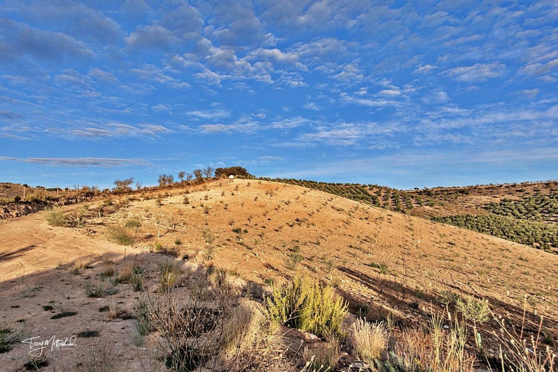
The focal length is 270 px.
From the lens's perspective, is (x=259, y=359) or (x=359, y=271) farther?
(x=359, y=271)

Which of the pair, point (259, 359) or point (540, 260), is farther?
point (540, 260)

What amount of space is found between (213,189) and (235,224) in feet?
33.5

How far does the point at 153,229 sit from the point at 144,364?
43.6 feet

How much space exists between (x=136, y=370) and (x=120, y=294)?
4354 millimetres

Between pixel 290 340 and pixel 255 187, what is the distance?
26892 millimetres

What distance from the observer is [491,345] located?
6.79 meters

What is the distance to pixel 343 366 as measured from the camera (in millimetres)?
4918

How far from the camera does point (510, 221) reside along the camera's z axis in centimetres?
3759

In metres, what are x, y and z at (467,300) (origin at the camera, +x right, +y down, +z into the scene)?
(6.01, 3.66, 8.62)

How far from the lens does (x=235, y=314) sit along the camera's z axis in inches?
197

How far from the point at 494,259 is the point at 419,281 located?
1325cm

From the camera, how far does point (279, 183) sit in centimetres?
3525

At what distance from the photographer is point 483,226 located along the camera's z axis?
117 ft

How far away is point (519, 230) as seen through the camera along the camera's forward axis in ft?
111

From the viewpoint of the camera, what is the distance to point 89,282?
28.1 feet

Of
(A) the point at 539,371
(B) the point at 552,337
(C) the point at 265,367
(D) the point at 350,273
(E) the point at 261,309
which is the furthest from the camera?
(D) the point at 350,273

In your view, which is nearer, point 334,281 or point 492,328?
point 492,328

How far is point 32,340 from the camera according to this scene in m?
4.99

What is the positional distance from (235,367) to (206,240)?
1151cm

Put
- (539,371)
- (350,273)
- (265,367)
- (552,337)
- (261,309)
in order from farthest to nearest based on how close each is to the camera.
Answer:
(350,273) → (552,337) → (261,309) → (265,367) → (539,371)

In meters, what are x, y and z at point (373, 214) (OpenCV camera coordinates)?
(10.59, 3.16, 30.27)

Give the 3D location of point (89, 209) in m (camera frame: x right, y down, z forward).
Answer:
(-14.27, 1.77, 20.38)
